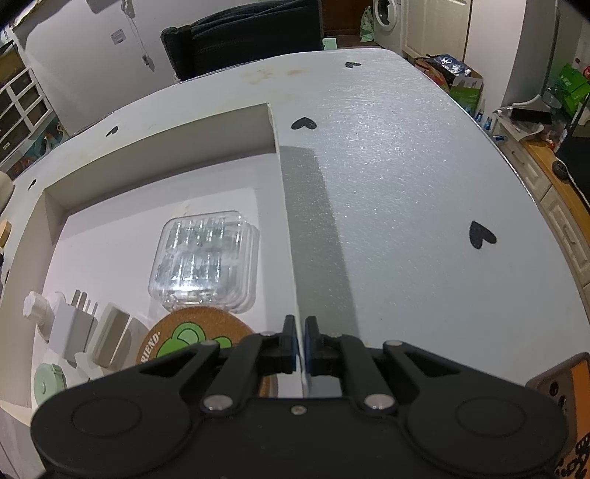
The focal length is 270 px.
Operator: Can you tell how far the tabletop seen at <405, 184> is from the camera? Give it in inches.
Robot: Approximately 8.5 in.
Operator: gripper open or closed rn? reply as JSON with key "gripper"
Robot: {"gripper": "closed"}
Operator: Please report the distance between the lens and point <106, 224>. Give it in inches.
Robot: Roughly 9.4 in from the viewpoint.
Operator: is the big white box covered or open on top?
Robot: The white box is open on top.
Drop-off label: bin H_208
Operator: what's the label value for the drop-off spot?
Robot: The drop-off label is H_208.
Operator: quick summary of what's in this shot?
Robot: A black two-finger gripper is at the side wall of a white box holding a clear plastic container, some white plug-like items and a round cork piece with a green design, on a pale table with dark heart shapes.
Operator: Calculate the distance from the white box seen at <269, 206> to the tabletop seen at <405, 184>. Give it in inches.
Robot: Just about 4.6 in.
